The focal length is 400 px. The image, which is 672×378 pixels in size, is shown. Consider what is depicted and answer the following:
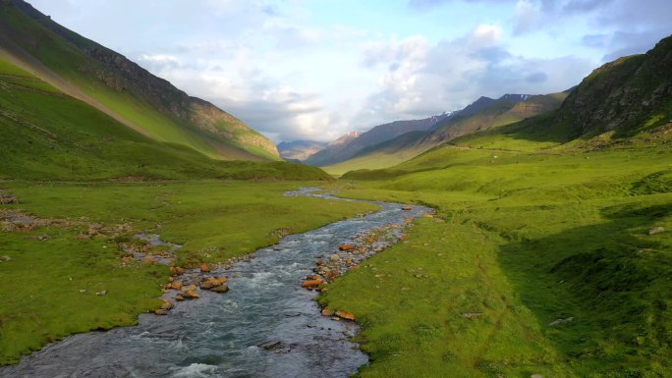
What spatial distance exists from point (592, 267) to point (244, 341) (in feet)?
89.3

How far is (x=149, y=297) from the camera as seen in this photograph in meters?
31.6

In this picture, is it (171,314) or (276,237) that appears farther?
(276,237)

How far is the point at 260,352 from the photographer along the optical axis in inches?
947

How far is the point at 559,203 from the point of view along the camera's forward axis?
224 ft

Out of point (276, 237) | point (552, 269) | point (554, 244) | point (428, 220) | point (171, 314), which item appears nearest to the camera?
point (171, 314)

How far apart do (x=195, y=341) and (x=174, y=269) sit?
1554 cm

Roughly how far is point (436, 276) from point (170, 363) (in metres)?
22.9

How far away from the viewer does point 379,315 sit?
27.8 m

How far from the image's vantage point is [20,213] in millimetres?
57500

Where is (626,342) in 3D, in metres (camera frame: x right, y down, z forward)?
(15.18, 8.01, 20.67)

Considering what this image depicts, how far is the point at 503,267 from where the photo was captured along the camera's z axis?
127 ft

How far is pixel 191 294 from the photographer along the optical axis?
32781mm

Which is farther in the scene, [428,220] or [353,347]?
[428,220]

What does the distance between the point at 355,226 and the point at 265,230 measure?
16407 mm

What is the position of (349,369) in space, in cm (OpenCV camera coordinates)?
(74, 1006, 2200)

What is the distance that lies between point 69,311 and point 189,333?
343 inches

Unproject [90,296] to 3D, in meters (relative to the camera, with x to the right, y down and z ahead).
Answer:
(-18.65, 8.15, 30.09)

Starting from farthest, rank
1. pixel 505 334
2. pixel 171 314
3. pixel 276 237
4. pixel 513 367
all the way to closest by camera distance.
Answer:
pixel 276 237 → pixel 171 314 → pixel 505 334 → pixel 513 367

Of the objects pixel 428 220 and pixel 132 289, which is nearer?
pixel 132 289

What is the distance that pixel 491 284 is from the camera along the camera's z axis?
3356 centimetres

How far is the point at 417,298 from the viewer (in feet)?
100

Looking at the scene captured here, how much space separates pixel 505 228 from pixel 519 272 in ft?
66.0
